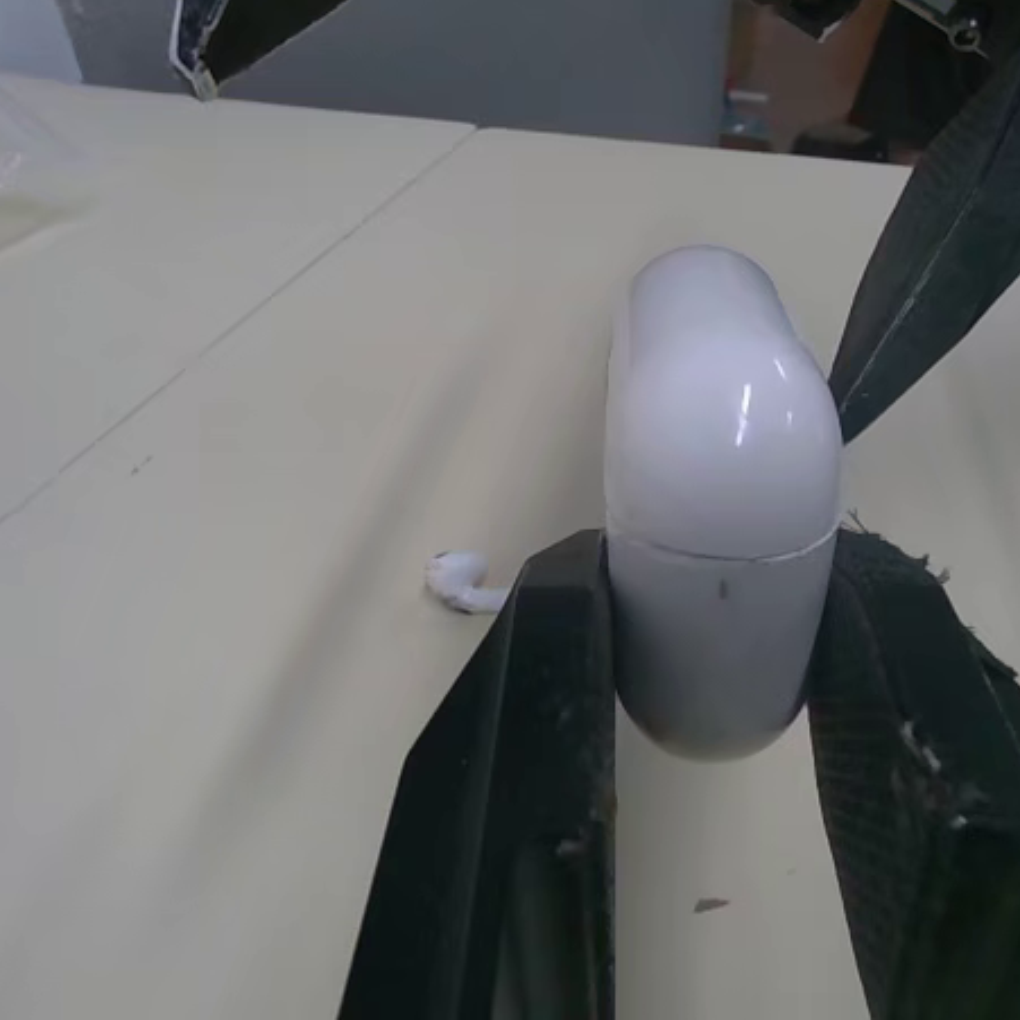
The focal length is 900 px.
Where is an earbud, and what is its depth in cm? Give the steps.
Position in the image: (455, 586)
Edges: (467, 550), (467, 614)
Size in the image = 614 − 550 = 64 px
Real size ≈ 1.7 cm
Distance from the camera = focal length × real size / size in the image = 900 × 1.7 / 64 = 23.9 cm
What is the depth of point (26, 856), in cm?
18.3
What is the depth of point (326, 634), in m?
0.233
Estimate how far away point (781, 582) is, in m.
0.073
